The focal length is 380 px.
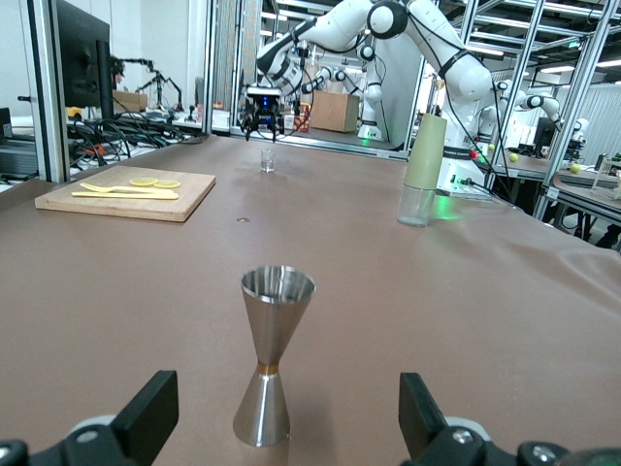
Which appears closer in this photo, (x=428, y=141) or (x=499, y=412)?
(x=499, y=412)

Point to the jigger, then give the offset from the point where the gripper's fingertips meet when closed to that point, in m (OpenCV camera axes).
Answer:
(270,354), offset (-0.018, 0.013, 0.077)

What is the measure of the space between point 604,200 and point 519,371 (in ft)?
5.582

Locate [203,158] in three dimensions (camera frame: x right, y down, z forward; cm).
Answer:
(-37.0, -26.3, 126.0)

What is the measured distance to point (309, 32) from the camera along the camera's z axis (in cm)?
114.2

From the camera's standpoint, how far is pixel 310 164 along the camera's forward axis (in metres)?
1.454

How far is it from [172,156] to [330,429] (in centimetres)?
113.6

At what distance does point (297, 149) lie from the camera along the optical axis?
184.6cm

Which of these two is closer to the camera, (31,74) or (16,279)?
(16,279)

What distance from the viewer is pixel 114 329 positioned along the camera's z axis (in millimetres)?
350

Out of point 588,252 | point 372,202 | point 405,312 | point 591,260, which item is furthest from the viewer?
point 372,202

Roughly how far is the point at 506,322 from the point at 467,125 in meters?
0.884

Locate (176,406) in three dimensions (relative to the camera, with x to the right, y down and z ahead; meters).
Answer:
(-0.055, 0.068, 0.150)

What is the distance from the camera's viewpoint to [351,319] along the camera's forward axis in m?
0.422

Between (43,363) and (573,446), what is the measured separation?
0.421 metres

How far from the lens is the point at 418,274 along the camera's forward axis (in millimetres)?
575

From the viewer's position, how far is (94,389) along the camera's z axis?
279 mm

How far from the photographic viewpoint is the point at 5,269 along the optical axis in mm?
425
